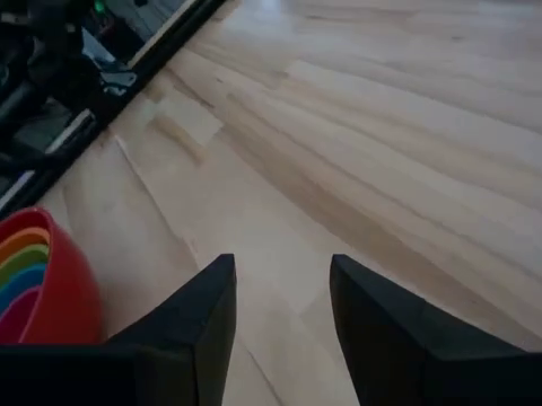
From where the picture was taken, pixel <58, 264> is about 0.308 meters away.
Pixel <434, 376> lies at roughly 0.058 meters from the camera.
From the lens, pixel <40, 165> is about 0.655 meters away.
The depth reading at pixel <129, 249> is 0.442 meters.
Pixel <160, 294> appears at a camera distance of 0.371 meters.
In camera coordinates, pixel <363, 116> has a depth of 0.352 meters.
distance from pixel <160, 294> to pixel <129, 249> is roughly 0.101 meters
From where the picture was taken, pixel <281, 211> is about 0.344 meters away.
